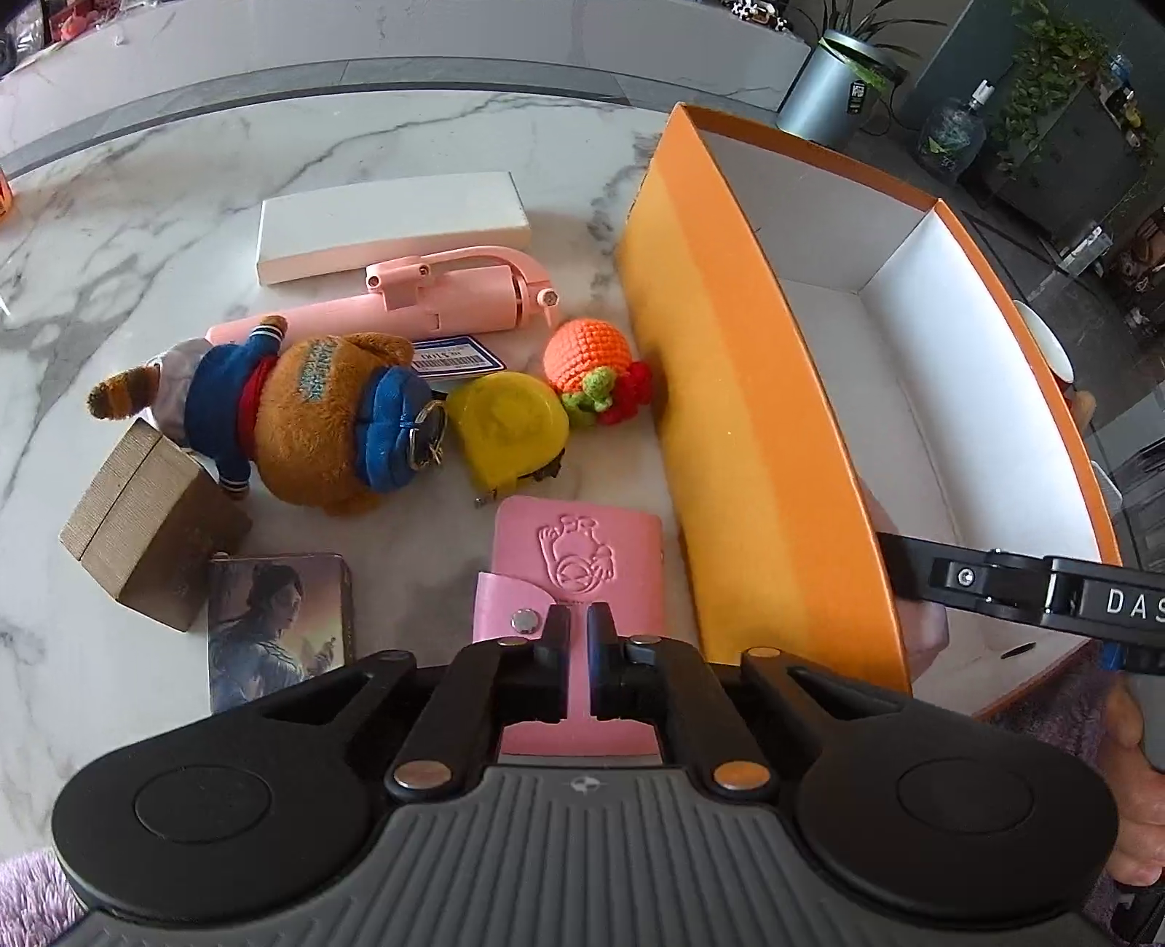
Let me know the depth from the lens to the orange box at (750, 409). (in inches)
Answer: 7.4 in
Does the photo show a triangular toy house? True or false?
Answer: false
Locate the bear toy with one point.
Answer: (320, 423)
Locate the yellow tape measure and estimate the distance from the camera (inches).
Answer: (510, 429), 9.1 in
